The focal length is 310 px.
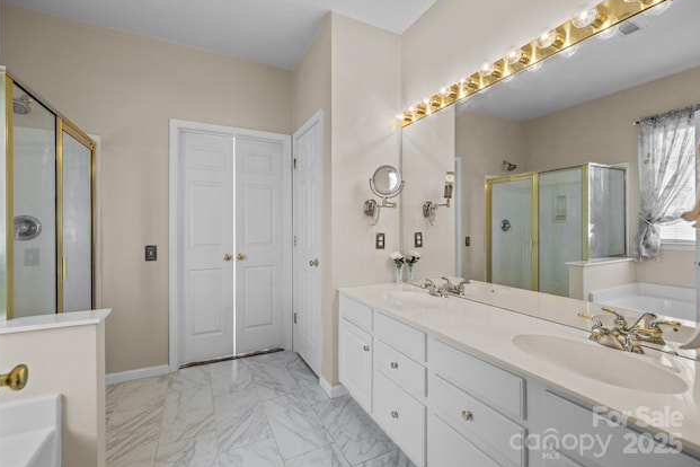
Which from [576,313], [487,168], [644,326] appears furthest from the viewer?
[487,168]

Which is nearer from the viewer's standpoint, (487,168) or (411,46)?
(487,168)

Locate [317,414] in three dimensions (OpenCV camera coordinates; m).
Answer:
(-0.22, 1.19, 2.06)

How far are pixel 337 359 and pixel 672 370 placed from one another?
1792 millimetres

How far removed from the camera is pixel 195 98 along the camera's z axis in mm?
2735

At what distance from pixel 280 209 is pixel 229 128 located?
875mm

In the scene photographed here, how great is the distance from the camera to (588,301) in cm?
132

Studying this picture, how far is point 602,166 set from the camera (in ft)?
4.15

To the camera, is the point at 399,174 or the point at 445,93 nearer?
the point at 445,93

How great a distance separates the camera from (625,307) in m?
1.23

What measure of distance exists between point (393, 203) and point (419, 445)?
1575 millimetres

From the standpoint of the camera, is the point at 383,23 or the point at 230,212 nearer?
the point at 383,23

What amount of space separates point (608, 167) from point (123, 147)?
313 centimetres

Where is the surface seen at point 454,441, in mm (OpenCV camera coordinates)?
(409, 811, 1226)

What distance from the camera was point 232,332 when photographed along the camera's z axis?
2945 mm

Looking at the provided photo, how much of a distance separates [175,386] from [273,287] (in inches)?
44.1

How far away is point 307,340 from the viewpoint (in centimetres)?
275

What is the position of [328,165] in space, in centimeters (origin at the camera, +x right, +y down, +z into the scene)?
(-16, -50, 230)

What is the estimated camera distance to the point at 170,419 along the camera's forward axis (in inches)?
79.3

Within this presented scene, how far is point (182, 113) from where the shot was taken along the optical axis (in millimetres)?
2685

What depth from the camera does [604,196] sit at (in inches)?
49.8

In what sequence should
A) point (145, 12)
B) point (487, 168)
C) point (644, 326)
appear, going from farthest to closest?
point (145, 12)
point (487, 168)
point (644, 326)

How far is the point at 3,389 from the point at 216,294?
1749 millimetres
